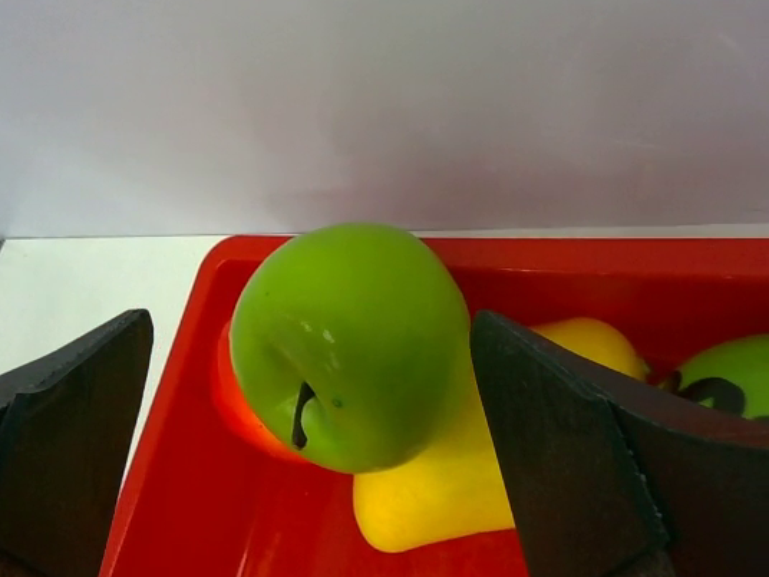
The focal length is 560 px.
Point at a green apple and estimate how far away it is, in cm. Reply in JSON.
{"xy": [349, 327], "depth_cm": 15.5}
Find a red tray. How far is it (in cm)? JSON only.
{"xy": [213, 514], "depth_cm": 27.1}
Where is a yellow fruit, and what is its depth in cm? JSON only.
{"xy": [445, 495], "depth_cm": 18.9}
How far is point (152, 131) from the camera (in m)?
0.286
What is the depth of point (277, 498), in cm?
28.6
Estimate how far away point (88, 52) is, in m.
0.234
